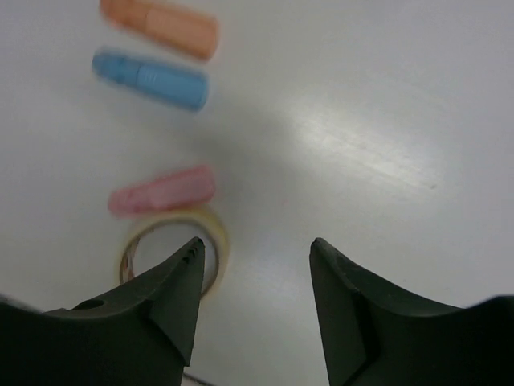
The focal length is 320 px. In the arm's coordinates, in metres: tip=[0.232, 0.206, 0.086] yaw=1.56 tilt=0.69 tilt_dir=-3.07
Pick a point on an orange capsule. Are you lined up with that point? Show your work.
Orange capsule: at (179, 27)
Where the gripper would land if it went straight down: (265, 205)
Offset right in the image ≈ -0.057 m
Offset up in the image ≈ 0.126 m
Image right, in the arm's axes = (cos(yaw), sin(yaw)) = (cos(1.56), sin(1.56)) = (0.011, 1.000)
Image up, in the arm's axes = (-sin(yaw), cos(yaw)) = (-1.000, 0.011)
Move = offset right × image right + offset up × image up = -0.057 × (0.011, 1.000) + 0.126 × (-1.000, 0.011) = (-0.127, -0.056) m
Goal = tip + move = (0.232, 0.206) + (-0.127, -0.056) = (0.105, 0.150) m
Distance to move = √((-0.127)² + (-0.056)²) = 0.139 m
Lined up (within 0.02 m)? 0.139 ≥ 0.02, so no
